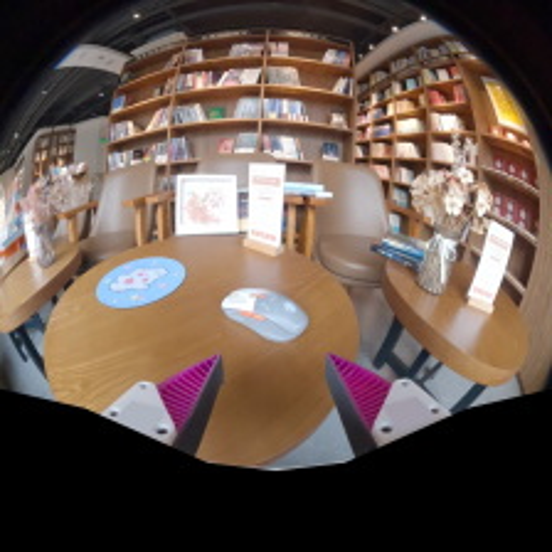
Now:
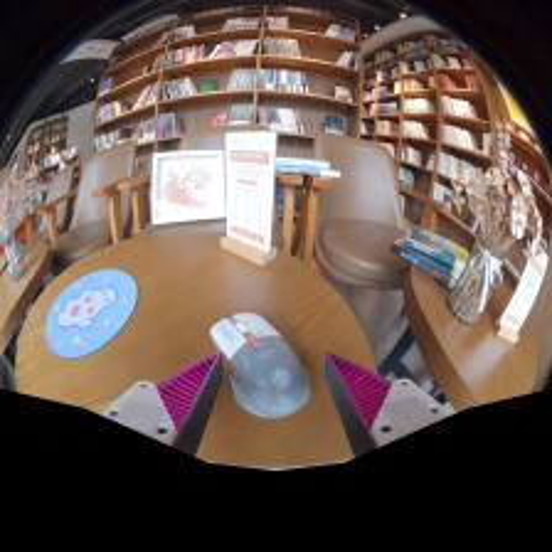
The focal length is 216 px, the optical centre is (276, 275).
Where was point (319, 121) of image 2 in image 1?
[317, 148]
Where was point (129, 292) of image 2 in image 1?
[178, 269]
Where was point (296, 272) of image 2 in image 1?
[298, 260]
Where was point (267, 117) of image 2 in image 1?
[270, 144]
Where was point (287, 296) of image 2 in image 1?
[292, 272]
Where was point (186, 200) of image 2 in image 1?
[204, 217]
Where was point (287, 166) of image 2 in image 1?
[290, 189]
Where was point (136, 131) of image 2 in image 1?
[148, 153]
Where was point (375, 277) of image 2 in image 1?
[363, 276]
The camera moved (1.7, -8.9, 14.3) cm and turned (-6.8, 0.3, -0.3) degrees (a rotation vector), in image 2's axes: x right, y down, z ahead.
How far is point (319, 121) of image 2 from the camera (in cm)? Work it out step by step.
Same point in image 1: (317, 148)
Lens distortion: too large to triangulate
Depth ≈ 160.0 cm
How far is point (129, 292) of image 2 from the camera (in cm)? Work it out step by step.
Same point in image 1: (178, 269)
Lens distortion: too large to triangulate
Depth ≈ 27.7 cm
